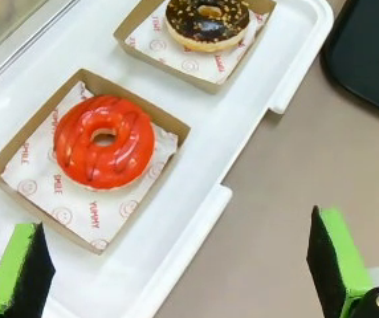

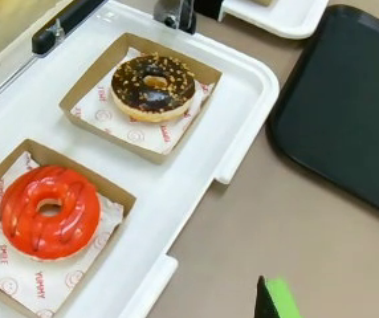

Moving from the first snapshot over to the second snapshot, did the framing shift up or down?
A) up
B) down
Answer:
A
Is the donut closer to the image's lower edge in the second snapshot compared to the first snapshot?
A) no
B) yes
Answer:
B
